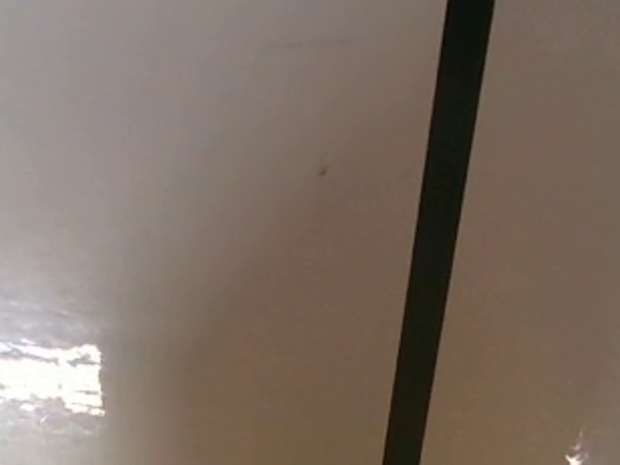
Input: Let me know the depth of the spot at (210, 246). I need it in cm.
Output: 7.6 cm
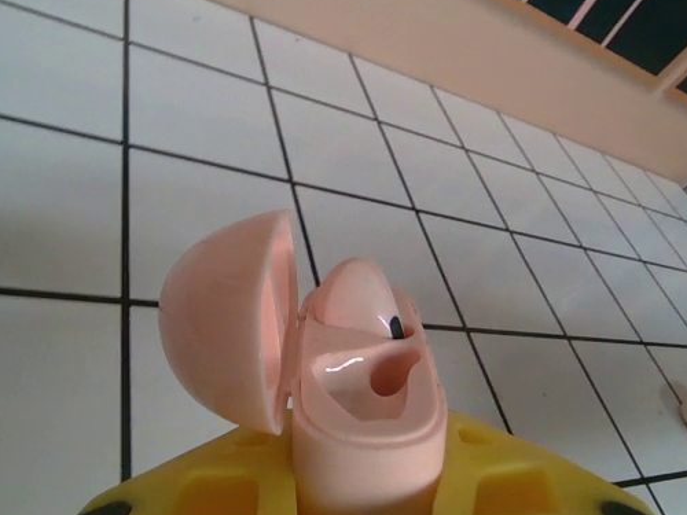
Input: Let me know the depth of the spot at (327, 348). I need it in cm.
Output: 7.8 cm
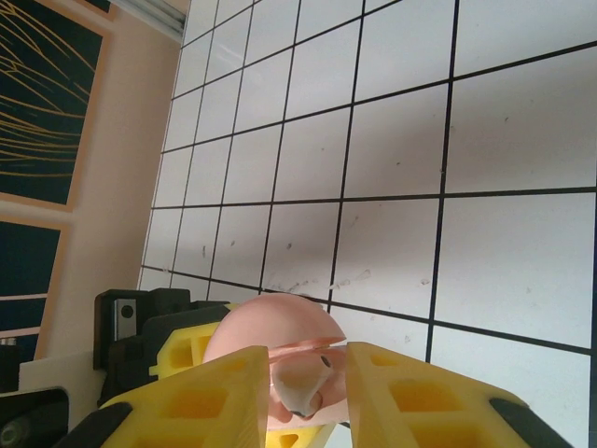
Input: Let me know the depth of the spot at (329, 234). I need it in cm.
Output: 36.6 cm
